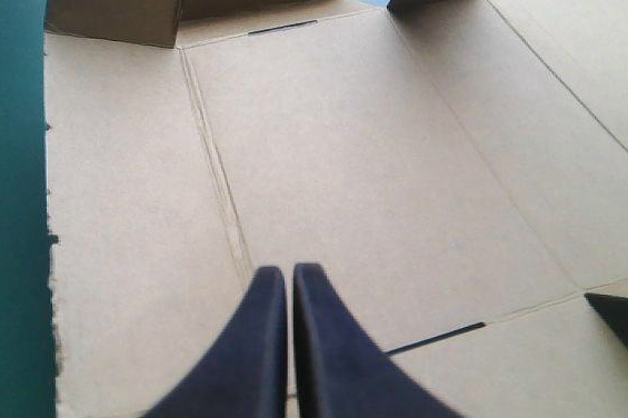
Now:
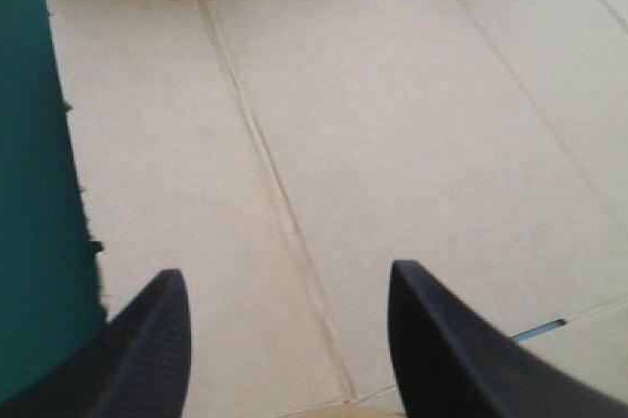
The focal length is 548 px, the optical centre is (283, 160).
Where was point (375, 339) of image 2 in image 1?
hidden
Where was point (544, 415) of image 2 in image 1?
on the gripper
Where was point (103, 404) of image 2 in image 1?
on the gripper
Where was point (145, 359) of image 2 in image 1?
on the gripper
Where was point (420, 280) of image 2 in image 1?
on the gripper
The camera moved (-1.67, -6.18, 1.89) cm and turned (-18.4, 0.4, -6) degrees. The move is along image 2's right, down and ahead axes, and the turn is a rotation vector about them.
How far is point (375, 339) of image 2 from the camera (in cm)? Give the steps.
Match in image 1: hidden, so can't triangulate
Estimated depth ≈ 26.7 cm
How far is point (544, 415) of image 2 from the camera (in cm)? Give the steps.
Match in image 1: it moves with the camera, so can't triangulate
Estimated depth ≈ 6.4 cm
